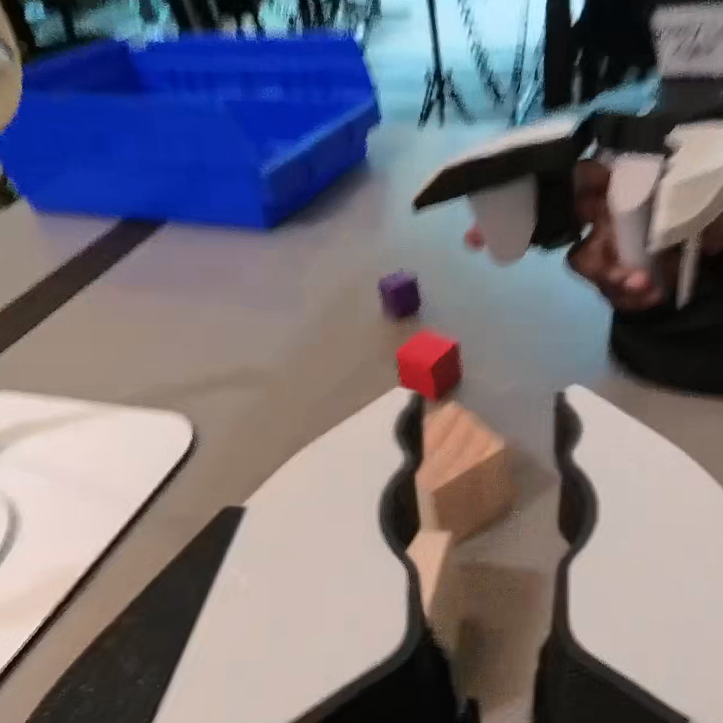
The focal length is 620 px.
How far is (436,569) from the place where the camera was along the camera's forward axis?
189 mm

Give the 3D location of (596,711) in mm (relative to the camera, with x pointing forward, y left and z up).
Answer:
(62, -27, -41)

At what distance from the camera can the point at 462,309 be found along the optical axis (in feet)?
1.338

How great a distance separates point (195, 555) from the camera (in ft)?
0.294

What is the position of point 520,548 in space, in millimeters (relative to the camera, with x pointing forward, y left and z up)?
(246, -68, -81)

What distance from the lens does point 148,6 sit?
165.13 inches

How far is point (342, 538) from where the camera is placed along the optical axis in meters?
0.088

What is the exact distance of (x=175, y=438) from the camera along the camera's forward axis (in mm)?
351

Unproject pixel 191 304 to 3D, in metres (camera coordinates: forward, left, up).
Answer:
(0.480, 0.112, 0.034)

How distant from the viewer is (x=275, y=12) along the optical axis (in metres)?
4.552

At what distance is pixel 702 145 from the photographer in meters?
0.225

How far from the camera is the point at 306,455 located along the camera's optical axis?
109 millimetres
